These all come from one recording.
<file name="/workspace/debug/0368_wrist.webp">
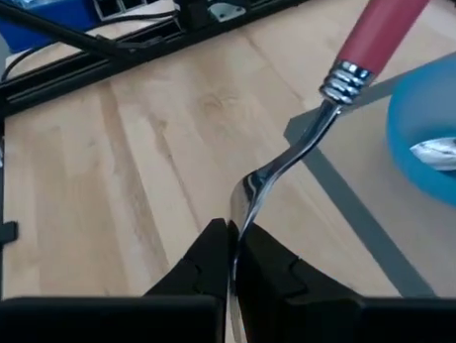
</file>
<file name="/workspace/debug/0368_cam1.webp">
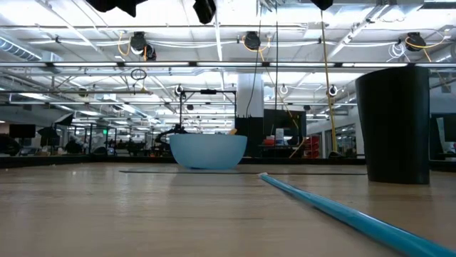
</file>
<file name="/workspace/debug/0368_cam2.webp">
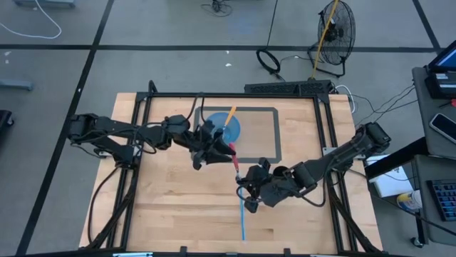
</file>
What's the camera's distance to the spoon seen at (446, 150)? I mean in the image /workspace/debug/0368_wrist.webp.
I'd estimate 349 millimetres.

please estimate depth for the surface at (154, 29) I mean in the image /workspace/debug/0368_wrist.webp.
Roughly 551 millimetres from the viewpoint.

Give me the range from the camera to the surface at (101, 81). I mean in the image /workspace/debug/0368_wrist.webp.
Its depth is about 517 millimetres.

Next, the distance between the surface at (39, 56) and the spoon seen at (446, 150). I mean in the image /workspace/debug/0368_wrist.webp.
About 647 millimetres.

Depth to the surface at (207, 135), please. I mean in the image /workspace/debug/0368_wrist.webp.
Looks like 425 millimetres.

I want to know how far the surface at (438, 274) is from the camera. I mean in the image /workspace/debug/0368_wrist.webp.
About 301 millimetres.

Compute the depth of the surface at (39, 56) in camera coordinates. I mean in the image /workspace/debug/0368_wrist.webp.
It's roughly 565 millimetres from the lens.

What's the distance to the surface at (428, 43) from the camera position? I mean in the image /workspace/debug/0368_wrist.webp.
Somewhere near 481 millimetres.

